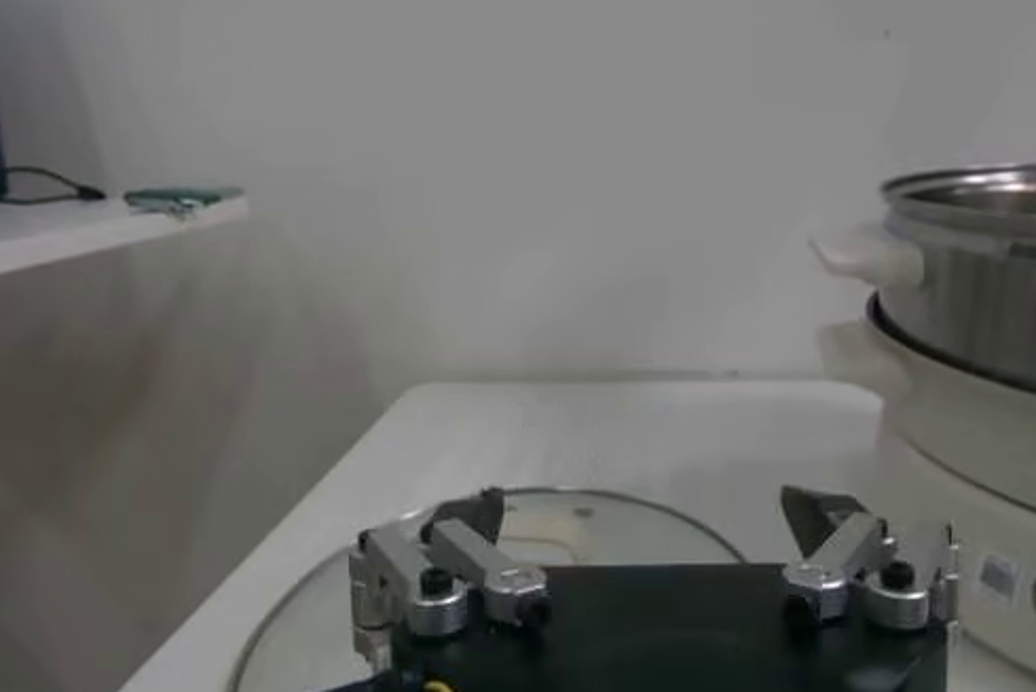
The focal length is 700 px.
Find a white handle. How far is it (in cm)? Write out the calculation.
Pixel: (878, 259)
Edge pixels: (819, 257), (922, 257)
Size in the image = 922 − 819 = 103 px
True size ≈ 4.9 cm
Depth = focal length × true size ÷ size in the image = 700 × 4.9 ÷ 103 = 33.3 cm
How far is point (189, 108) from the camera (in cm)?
68.7
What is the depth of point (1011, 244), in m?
0.282
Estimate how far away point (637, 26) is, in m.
0.624
